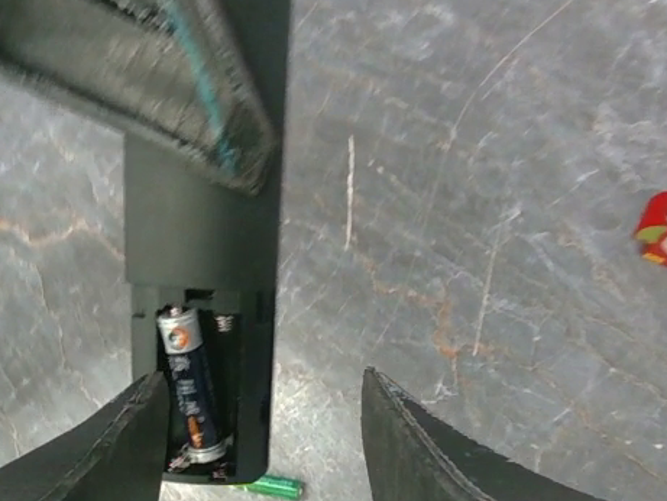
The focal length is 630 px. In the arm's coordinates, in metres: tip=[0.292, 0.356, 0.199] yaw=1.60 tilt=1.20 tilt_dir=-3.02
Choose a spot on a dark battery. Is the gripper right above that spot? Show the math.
Dark battery: at (180, 319)
Where the gripper would land: (276, 395)
Offset right in the image ≈ -0.020 m
Offset up in the image ≈ 0.017 m
Image right, in the arm's axes = (cos(yaw), sin(yaw)) = (cos(1.60), sin(1.60)) = (-0.029, 1.000)
Image up, in the arm's axes = (-sin(yaw), cos(yaw)) = (-1.000, -0.029)
Move = offset right × image right + offset up × image up = -0.020 × (-0.029, 1.000) + 0.017 × (-1.000, -0.029) = (-0.016, -0.020) m
Target = tip + move = (0.292, 0.356) + (-0.016, -0.020) = (0.276, 0.336) m
Distance to move = √((-0.016)² + (-0.020)²) = 0.026 m
Lined up (within 0.02 m)? 0.026 ≥ 0.02, so no
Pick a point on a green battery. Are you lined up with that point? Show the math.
Green battery: at (291, 488)
Where the gripper would land: (276, 395)
Offset right in the image ≈ -0.031 m (measured in the arm's xy plane; from this camera angle, the point appears right of the landing spot)
Offset up in the image ≈ -0.018 m
Image right, in the arm's axes = (cos(yaw), sin(yaw)) = (cos(1.60), sin(1.60)) = (-0.029, 1.000)
Image up, in the arm's axes = (-sin(yaw), cos(yaw)) = (-1.000, -0.029)
Move = offset right × image right + offset up × image up = -0.031 × (-0.029, 1.000) + (-0.018) × (-1.000, -0.029) = (0.019, -0.030) m
Target = tip + move = (0.292, 0.356) + (0.019, -0.030) = (0.311, 0.326) m
Distance to move = √(0.019² + (-0.030)²) = 0.036 m
Lined up (within 0.02 m)? 0.036 ≥ 0.02, so no
